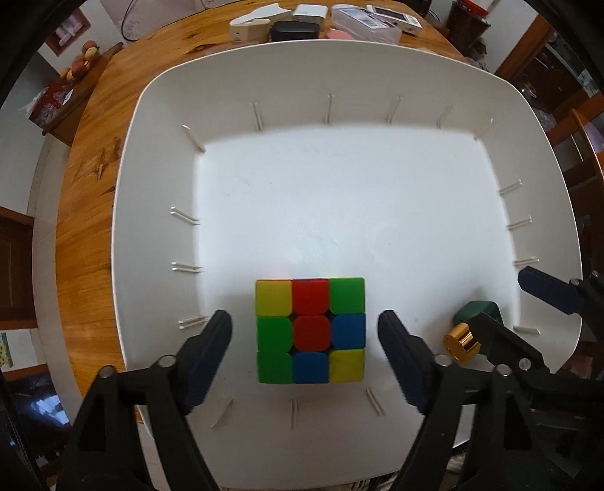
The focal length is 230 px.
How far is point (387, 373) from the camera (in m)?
0.150
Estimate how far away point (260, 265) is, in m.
0.161
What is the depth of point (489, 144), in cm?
16.5
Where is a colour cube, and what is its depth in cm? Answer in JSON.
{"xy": [309, 323], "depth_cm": 10.5}
